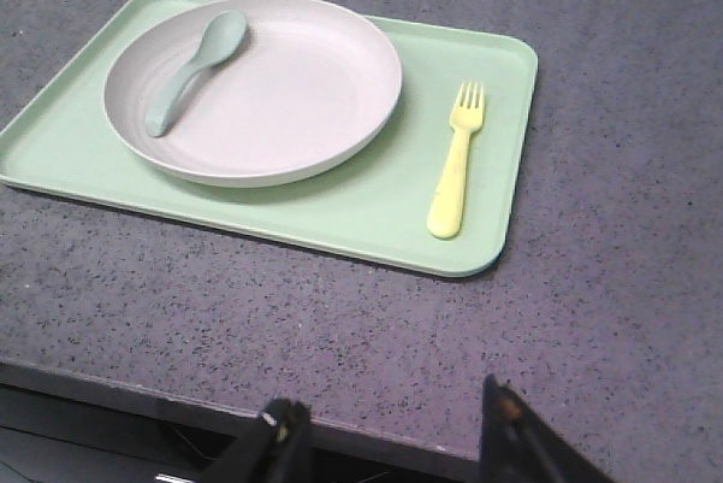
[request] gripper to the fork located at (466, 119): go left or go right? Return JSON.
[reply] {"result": "right"}
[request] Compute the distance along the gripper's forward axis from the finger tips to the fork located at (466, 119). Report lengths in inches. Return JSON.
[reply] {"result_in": 14.9}
